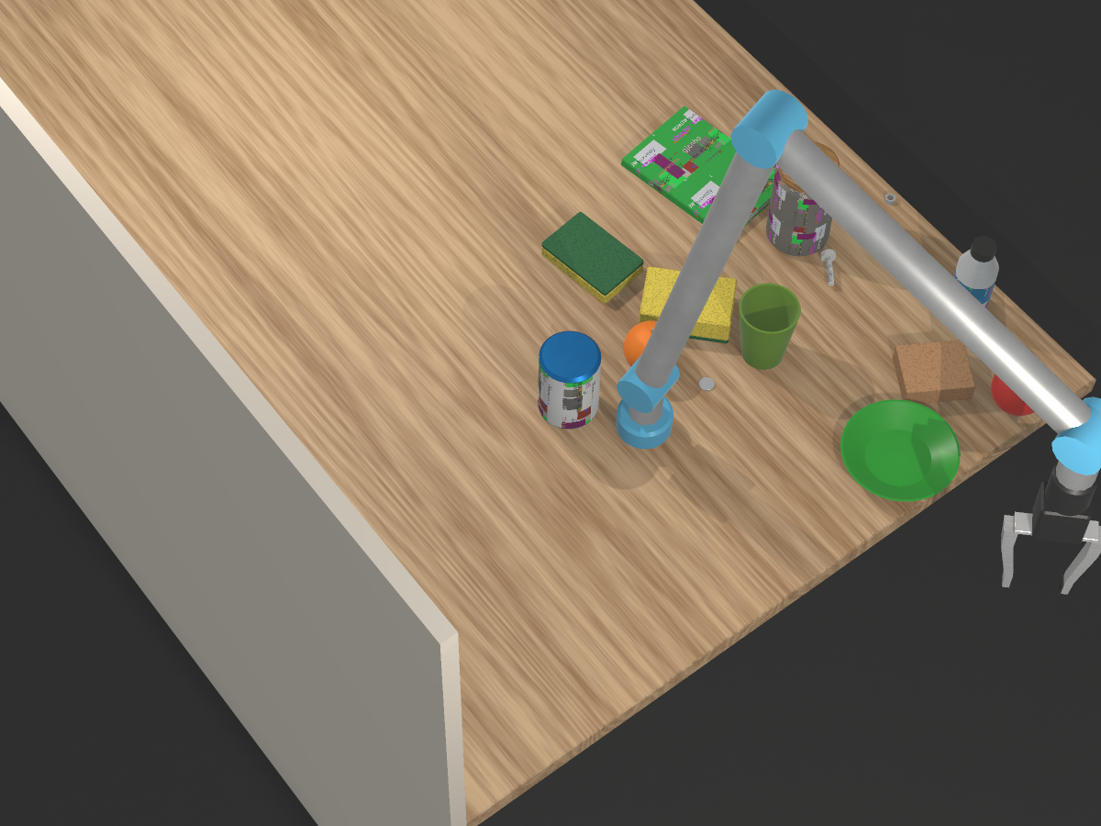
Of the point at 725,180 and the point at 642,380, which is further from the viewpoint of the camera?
the point at 642,380

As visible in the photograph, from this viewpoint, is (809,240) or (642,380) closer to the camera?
(642,380)

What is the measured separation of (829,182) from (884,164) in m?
1.63

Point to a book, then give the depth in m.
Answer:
[688, 163], 2.905 m

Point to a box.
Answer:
(934, 372)

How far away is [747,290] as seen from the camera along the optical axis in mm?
2696

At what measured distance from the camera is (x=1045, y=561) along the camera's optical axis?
330.9 centimetres

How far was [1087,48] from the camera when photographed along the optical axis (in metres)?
3.85

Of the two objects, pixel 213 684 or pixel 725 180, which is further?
pixel 213 684

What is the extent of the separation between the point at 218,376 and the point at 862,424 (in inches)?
34.57

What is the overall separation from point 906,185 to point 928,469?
111.6cm

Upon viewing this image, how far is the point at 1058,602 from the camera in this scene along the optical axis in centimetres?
327.2

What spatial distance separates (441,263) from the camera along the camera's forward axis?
282.8 cm

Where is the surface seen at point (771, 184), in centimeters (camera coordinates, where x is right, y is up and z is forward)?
(28.6, 29.6, 288.8)

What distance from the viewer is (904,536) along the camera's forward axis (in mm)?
3328

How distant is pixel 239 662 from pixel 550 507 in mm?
526

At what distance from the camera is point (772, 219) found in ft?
9.22

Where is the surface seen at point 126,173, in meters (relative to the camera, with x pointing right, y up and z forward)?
(-0.552, 0.311, 2.898)

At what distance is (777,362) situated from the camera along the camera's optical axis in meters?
2.75
